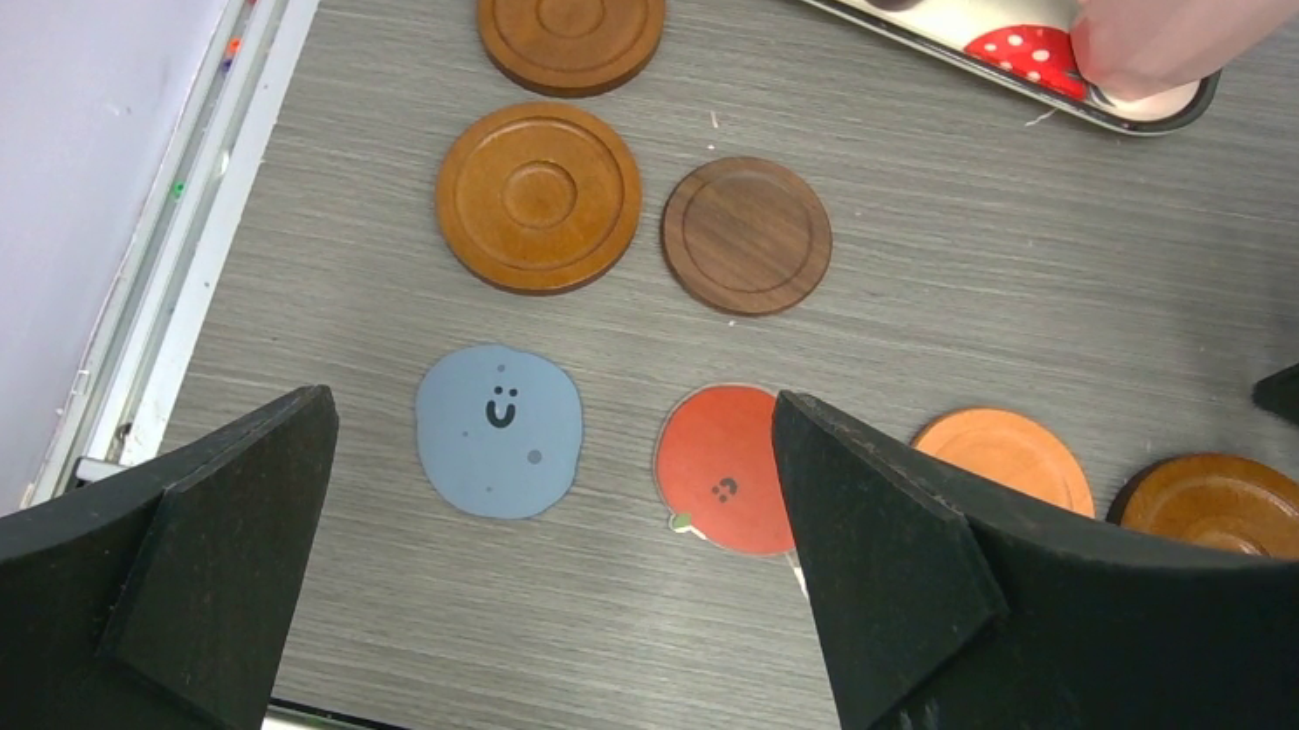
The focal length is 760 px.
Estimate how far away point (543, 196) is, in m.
0.40
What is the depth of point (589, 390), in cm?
37.9
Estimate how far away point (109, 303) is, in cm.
43.4
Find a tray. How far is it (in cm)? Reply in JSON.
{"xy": [994, 14], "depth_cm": 43.8}
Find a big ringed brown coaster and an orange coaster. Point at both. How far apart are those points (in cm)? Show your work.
Big ringed brown coaster: at (536, 179), depth ≈ 40.6 cm
Orange coaster: at (994, 442), depth ≈ 36.4 cm
Gap in the image plane ≈ 26.2 cm
Depth gap = 40.6 − 36.4 = 4.2 cm
Total distance = √(gap in the image plane² + depth gap²) = √(26.2² + 4.2²) = 26.5 cm
